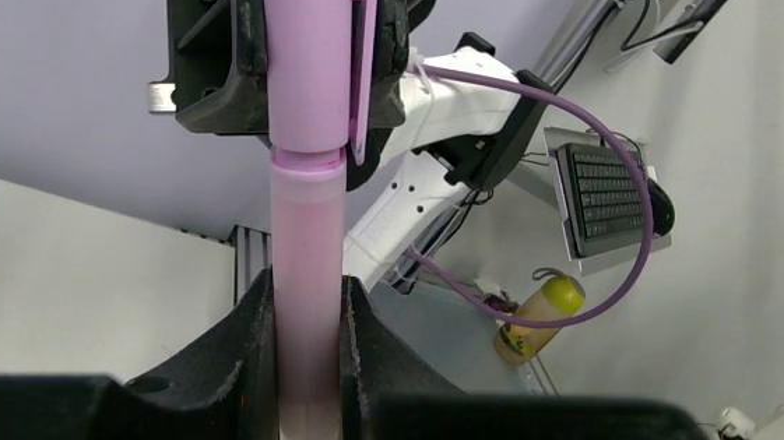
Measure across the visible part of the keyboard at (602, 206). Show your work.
Physical size ≈ 14.5 cm
Edge pixels: (590, 145), (611, 249)
Size in pixels = sqrt((611 - 590)^2 + (249 - 145)^2) = 106 px
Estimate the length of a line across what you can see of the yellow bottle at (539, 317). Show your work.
Physical size ≈ 18.1 cm
Edge pixels: (506, 360), (572, 278)
Size in pixels = sqrt((572 - 506)^2 + (360 - 278)^2) = 105 px
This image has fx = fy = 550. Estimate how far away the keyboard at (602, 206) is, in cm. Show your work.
Distance from the camera = focal length * physical size / size in pixels = 550 * 14.5 / 106 = 75.2 cm
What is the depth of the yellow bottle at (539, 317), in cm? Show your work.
Distance from the camera = focal length * physical size / size in pixels = 550 * 18.1 / 105 = 94.8 cm
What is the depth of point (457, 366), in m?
0.866
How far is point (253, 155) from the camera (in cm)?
79.8
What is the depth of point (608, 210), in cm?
75.5
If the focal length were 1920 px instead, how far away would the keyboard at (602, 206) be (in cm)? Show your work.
Distance from the camera = focal length * physical size / size in pixels = 1920 * 14.5 / 106 = 262.6 cm
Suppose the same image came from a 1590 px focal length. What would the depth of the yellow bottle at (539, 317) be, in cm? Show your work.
Distance from the camera = focal length * physical size / size in pixels = 1590 * 18.1 / 105 = 274.1 cm
